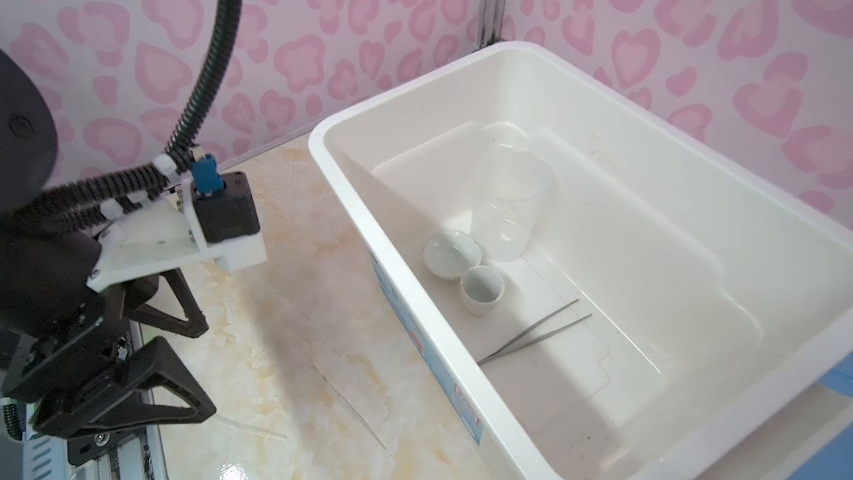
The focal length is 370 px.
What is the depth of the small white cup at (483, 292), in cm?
38.7
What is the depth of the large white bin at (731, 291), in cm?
25.4
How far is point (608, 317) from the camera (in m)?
0.38
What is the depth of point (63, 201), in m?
0.17
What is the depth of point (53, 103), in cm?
49.4
